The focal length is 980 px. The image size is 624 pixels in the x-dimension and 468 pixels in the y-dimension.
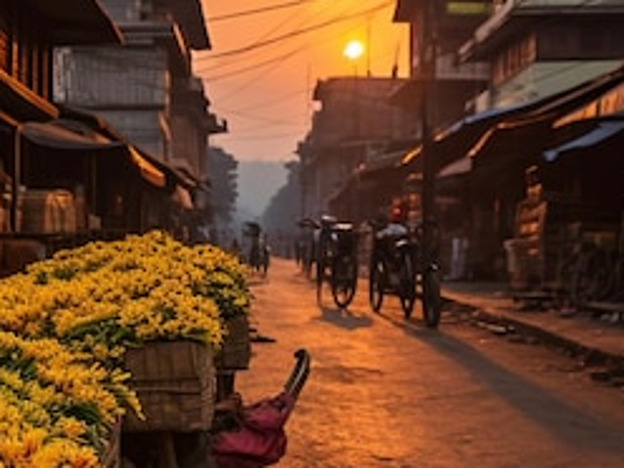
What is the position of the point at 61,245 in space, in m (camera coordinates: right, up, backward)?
(-3.31, -0.15, -12.81)

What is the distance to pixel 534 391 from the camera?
31.9ft

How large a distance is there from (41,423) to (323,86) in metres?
73.2

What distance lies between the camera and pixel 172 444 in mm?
3563

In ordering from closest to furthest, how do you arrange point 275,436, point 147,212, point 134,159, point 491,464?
1. point 275,436
2. point 491,464
3. point 134,159
4. point 147,212

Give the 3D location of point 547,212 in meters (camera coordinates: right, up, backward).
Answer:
(4.56, 0.40, -19.60)

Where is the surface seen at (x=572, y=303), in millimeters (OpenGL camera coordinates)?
(4581, -1240, -17748)

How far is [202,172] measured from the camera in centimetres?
6096

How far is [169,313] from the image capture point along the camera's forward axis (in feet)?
11.7

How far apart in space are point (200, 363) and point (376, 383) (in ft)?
22.2

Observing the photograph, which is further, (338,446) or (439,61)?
(439,61)

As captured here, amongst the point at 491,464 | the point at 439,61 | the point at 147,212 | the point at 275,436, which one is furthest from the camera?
the point at 439,61

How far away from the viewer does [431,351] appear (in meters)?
12.7

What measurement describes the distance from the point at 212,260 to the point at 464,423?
296 cm

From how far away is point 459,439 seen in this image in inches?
290

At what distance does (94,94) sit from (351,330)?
2660cm

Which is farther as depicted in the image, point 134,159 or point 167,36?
point 167,36

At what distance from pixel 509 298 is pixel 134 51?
73.6 ft

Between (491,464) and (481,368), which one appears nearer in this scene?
(491,464)

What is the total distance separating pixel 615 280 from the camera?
17.9m

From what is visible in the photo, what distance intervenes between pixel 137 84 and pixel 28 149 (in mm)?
18226

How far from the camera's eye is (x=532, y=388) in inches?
389

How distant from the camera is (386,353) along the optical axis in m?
12.3
